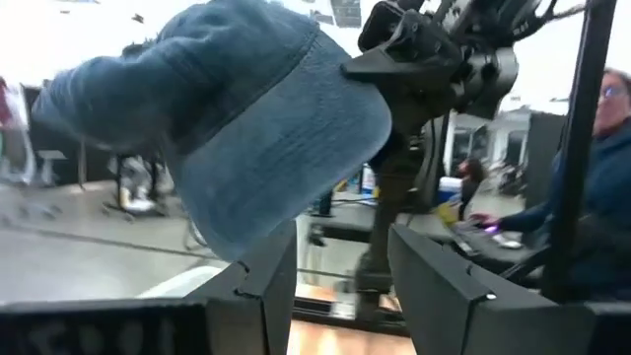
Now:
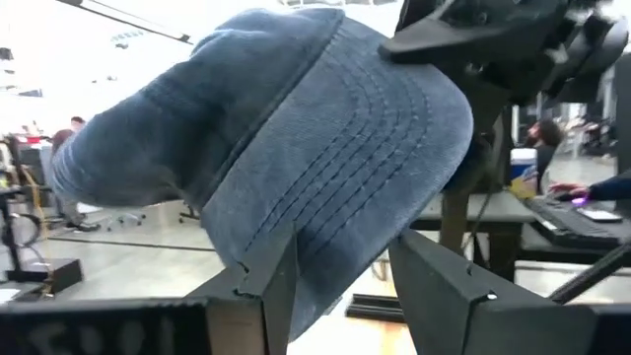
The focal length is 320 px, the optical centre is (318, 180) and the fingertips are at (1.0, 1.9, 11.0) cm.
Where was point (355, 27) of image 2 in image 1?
[326, 42]
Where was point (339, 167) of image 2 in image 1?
[306, 140]
